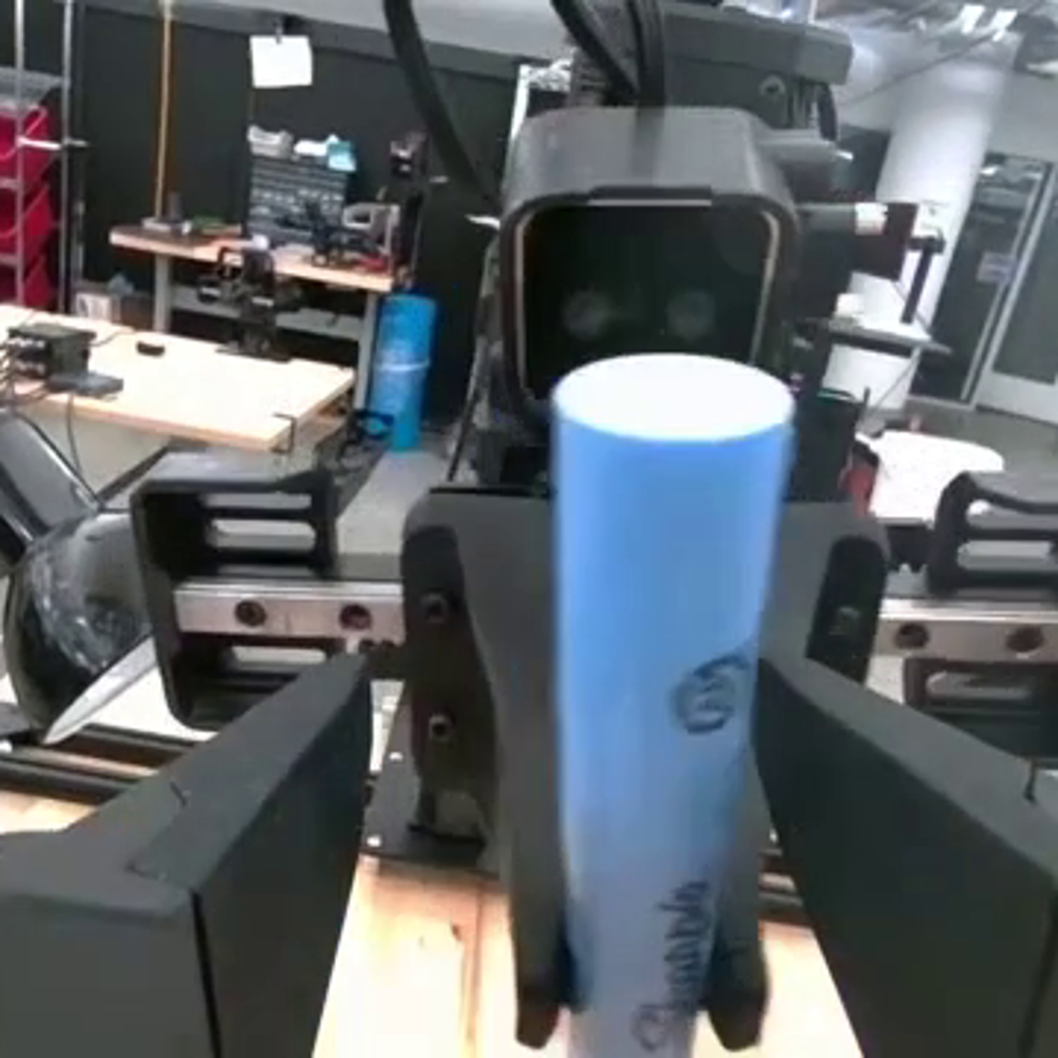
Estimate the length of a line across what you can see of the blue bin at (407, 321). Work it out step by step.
Actual span ~ 62.0 cm
Edges: (391, 428), (411, 295)
Apparent span = sqrt((411 - 391)**2 + (428 - 295)**2) = 134 px
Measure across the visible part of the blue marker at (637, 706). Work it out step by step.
Actual span ~ 1.8 cm
Edges: (556, 706), (750, 706)
Apparent span = 750 - 556 = 194 px
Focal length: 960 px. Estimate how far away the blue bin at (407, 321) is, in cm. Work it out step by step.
Distance from the camera = focal length * actual span / apparent span = 960 * 62.0 / 134 = 444.2 cm
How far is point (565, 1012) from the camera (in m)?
0.11
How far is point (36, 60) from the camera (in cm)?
438.9
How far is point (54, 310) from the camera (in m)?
4.59
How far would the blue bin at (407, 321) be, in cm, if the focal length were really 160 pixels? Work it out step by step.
Distance from the camera = focal length * actual span / apparent span = 160 * 62.0 / 134 = 74.0 cm
